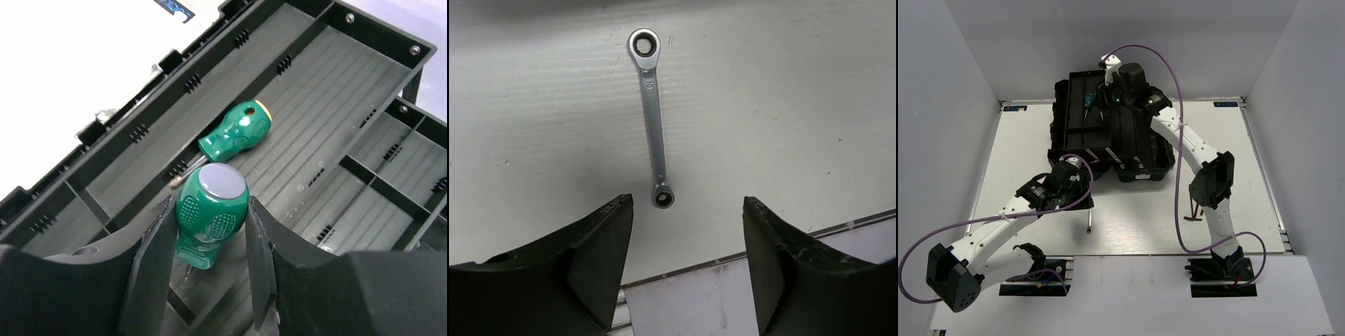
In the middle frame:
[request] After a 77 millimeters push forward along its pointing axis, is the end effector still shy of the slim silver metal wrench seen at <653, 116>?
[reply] yes
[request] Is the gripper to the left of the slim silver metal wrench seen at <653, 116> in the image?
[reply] no
